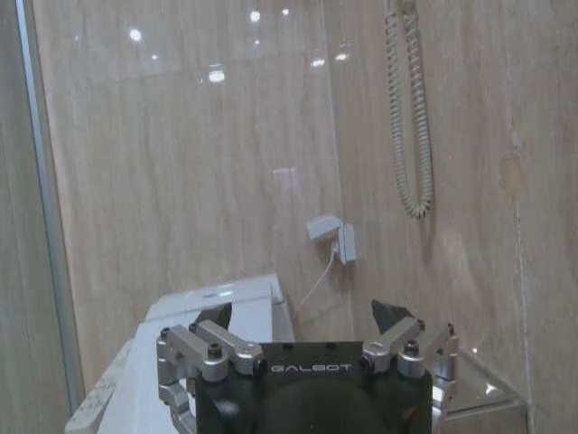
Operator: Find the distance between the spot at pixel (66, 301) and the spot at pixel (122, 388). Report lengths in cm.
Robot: Approximately 56.4 cm.
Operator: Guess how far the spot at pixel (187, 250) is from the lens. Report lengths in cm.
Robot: Approximately 108.2 cm.
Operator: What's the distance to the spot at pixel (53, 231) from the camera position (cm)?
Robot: Approximately 105.4 cm.
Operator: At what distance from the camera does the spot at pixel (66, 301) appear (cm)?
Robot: Approximately 106.3 cm.
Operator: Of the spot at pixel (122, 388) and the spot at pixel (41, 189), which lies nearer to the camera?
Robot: The spot at pixel (122, 388).
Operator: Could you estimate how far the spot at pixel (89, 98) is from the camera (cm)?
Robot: Approximately 107.8 cm.
